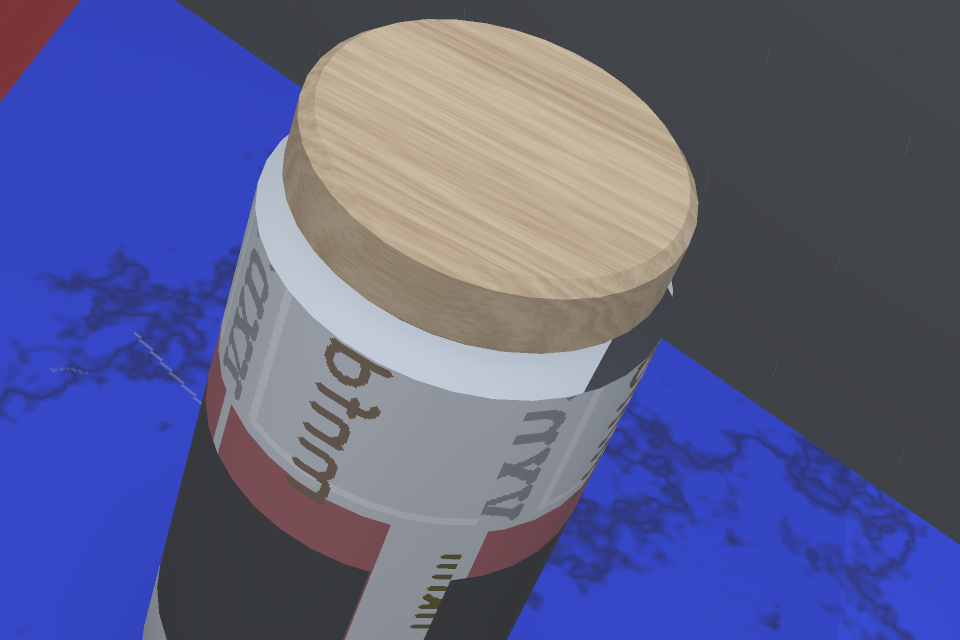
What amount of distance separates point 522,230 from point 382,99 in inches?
1.21

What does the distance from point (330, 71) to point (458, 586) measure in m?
0.085

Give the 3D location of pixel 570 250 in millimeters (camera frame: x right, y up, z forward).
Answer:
(13, 10, 237)

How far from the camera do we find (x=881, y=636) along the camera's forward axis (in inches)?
15.79

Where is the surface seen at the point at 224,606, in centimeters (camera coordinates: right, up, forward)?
(-4.4, -4.9, 29.0)

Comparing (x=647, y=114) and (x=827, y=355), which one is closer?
(x=647, y=114)

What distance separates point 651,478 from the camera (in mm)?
416

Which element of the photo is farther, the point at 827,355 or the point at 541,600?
the point at 827,355

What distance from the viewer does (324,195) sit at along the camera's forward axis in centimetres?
23.6

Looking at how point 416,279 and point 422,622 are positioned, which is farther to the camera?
point 422,622

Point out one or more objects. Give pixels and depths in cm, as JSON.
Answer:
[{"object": "jar", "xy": [423, 341], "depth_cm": 24.0}]

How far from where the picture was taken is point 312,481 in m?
0.260

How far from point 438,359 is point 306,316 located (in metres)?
0.020

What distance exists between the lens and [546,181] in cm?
24.7

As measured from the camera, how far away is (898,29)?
0.613 meters

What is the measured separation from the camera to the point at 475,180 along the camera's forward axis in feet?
0.794

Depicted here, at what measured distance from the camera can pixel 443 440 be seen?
0.247 meters

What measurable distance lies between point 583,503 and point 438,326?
176 millimetres
